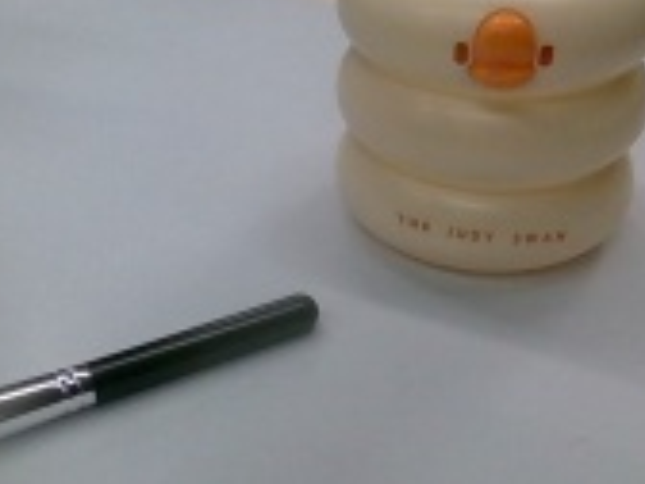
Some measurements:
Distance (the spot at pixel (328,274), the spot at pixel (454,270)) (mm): 43
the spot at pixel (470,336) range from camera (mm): 266
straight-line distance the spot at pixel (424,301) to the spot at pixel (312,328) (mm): 39
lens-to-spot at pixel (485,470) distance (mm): 224
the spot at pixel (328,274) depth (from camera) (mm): 291
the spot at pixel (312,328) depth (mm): 266
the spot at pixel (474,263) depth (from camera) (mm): 284
